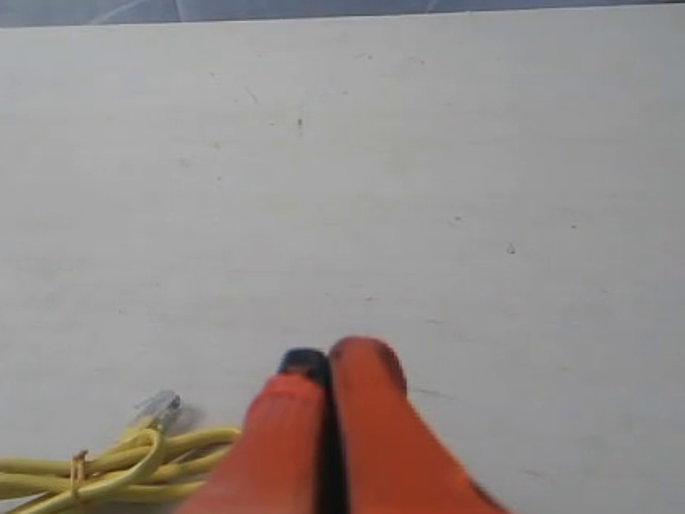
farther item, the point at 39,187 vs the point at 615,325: point at 39,187
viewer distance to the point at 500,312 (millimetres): 386
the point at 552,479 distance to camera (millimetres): 316
